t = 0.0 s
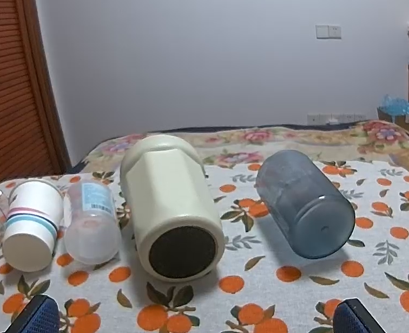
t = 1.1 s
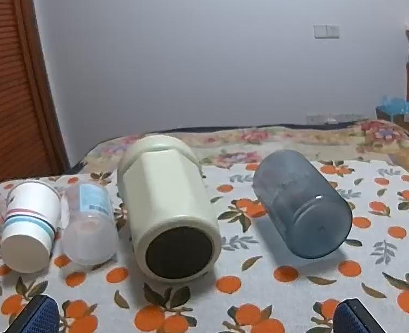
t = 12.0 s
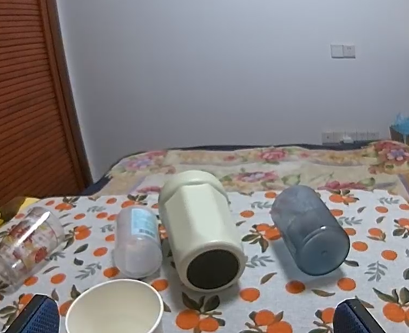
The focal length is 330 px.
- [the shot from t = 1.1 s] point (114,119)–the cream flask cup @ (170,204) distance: 221 cm
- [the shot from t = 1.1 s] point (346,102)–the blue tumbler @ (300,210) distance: 213 cm
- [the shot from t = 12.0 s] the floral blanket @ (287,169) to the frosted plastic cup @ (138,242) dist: 104 cm
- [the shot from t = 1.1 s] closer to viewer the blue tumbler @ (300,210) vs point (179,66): the blue tumbler @ (300,210)
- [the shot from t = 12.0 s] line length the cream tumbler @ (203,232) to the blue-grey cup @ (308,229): 11 cm
